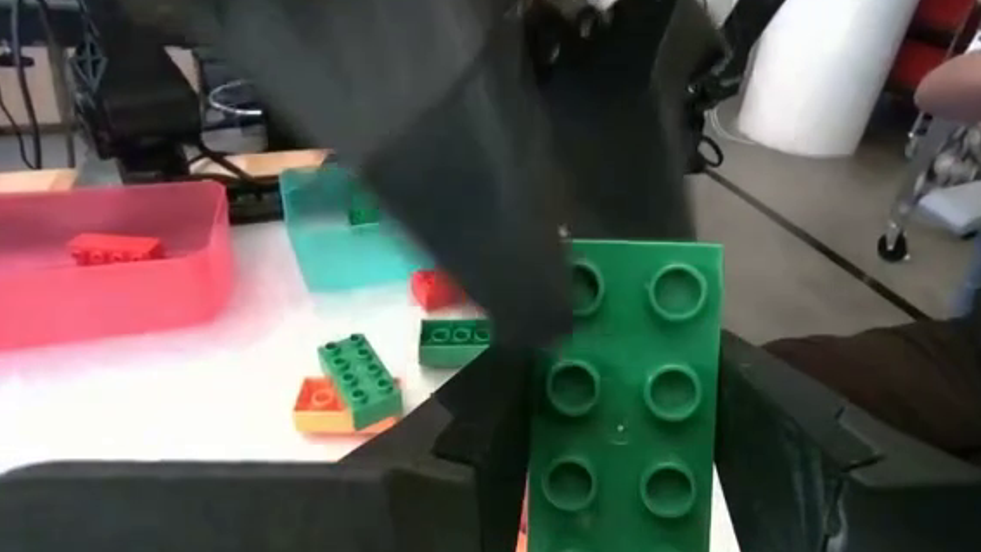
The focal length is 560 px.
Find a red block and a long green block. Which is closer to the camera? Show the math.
Red block: pixel (92, 248), depth ≈ 46.1 cm
Long green block: pixel (627, 381), depth ≈ 9.1 cm
Compare the depths: 9.1 < 46.1
Answer: long green block
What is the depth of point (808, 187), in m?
2.46
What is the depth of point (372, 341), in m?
0.44
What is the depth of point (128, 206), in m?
0.48
